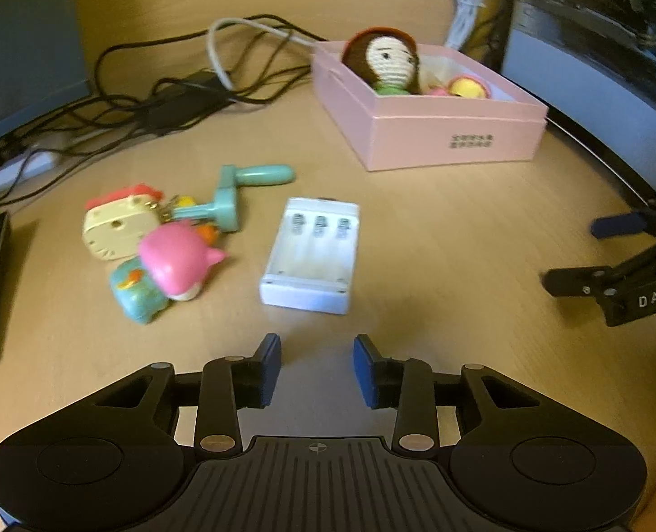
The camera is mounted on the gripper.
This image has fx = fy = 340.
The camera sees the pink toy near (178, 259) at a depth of 0.161 m.
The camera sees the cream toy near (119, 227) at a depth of 0.177 m.
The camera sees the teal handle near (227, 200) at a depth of 0.196 m.
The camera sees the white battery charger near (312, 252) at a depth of 0.190 m.
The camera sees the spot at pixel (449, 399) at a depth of 0.088 m.
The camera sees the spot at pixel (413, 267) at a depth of 0.203 m.
